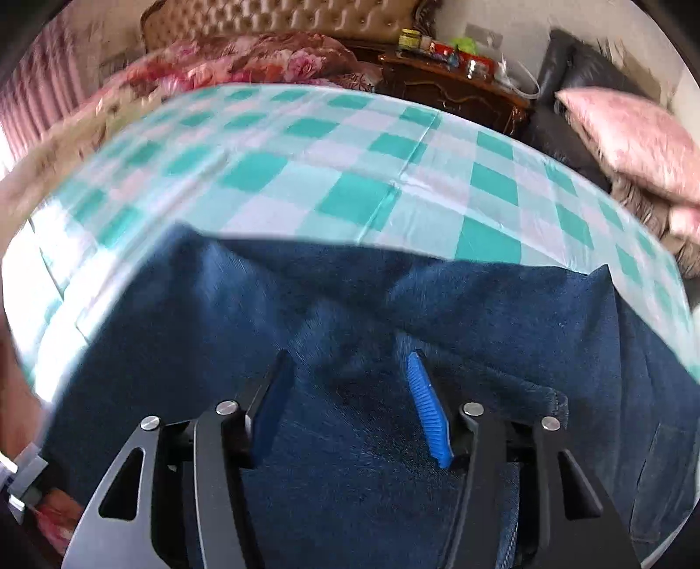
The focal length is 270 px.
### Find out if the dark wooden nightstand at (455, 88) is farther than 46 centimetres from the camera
yes

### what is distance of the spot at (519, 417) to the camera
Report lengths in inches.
approximately 4.2 inches

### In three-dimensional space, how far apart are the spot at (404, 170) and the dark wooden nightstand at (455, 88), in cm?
approximately 81.0 centimetres

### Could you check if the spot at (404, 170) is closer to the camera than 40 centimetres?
yes

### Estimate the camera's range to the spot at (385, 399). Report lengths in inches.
approximately 4.7 inches

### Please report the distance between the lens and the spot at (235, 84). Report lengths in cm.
approximately 41.2 centimetres

